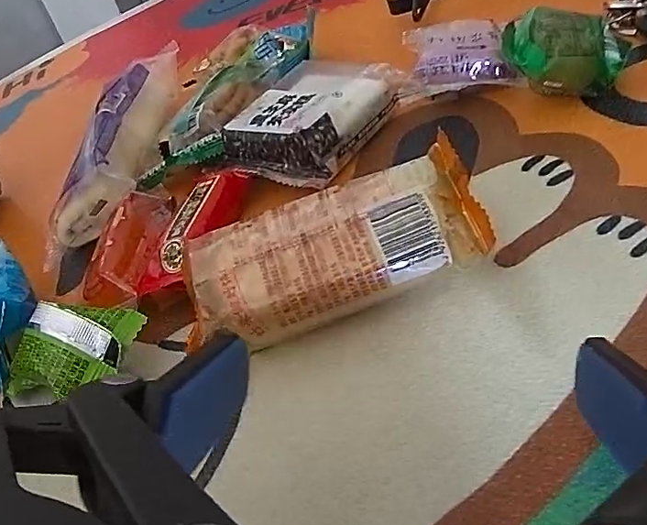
Q: Using depth, how far is the spot at pixel (23, 261) from the spot at pixel (575, 235)?
A: 259 millimetres.
Q: I need to know if the spot at pixel (423, 128) is closer than 400 millimetres to the camera.
A: Yes.
Q: how about the spot at pixel (575, 235), is it farther than 340 millimetres from the camera
A: No.
